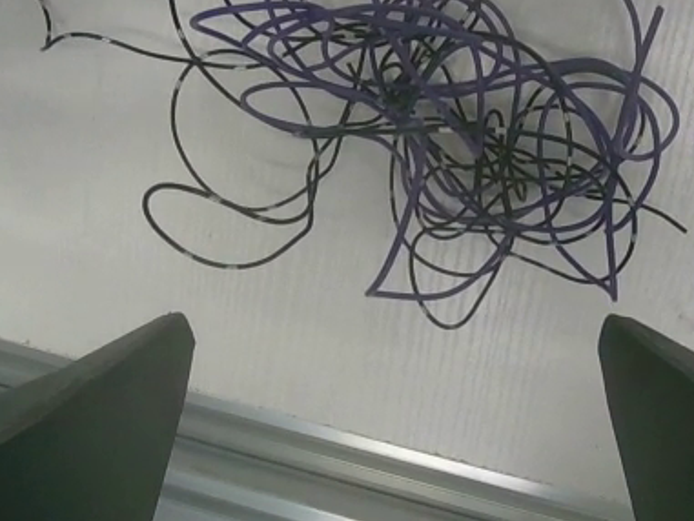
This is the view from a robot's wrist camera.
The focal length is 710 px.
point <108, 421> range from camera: 111 millimetres
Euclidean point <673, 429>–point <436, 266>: 169 millimetres
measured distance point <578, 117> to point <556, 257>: 52 millimetres
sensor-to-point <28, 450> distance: 88 millimetres
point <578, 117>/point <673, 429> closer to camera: point <673, 429>
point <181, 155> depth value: 286 millimetres
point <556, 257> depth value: 257 millimetres
